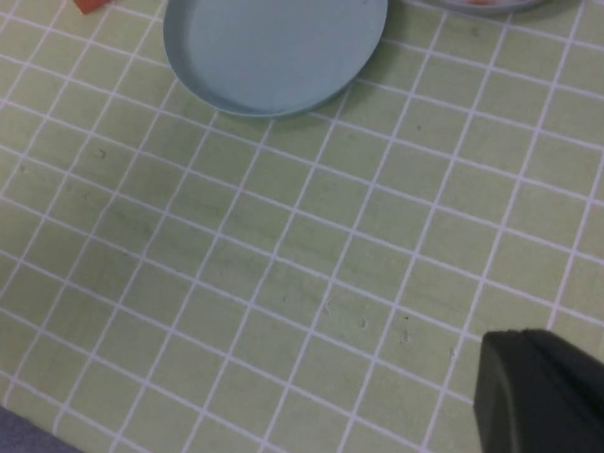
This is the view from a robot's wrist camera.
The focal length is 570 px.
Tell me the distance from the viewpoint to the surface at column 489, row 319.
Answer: 38.6 centimeters.
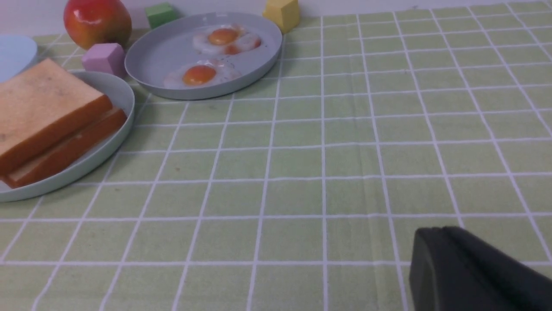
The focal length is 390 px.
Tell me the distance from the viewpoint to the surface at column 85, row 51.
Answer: 53.8 centimeters.
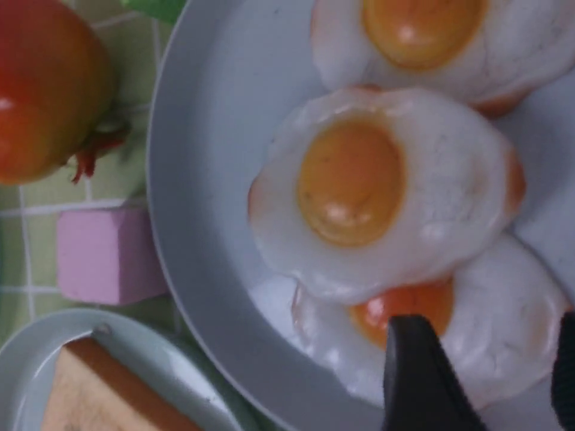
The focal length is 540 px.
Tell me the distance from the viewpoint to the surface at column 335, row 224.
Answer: 18.1 centimeters.
